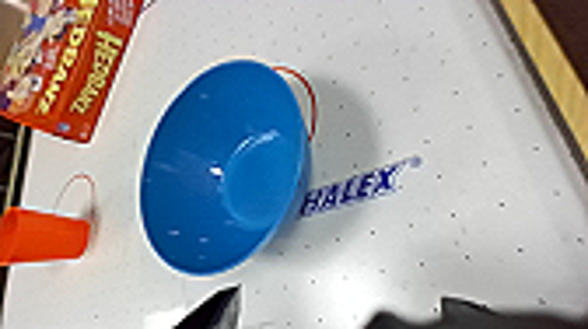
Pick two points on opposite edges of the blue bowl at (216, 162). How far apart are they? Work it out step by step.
Actual size ≈ 14.0 cm
Edges: (167, 113), (279, 224)
Size in the image = √((279 − 167)² + (224 − 113)²) = 158 px
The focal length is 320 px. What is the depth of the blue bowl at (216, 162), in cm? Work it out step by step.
Distance from the camera = focal length × actual size / size in the image = 320 × 14.0 / 158 = 28.4 cm
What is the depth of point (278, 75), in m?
0.21
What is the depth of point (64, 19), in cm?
49.7
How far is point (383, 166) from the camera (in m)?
0.22
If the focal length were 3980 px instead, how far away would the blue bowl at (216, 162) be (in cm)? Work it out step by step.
Distance from the camera = focal length × actual size / size in the image = 3980 × 14.0 / 158 = 352.7 cm
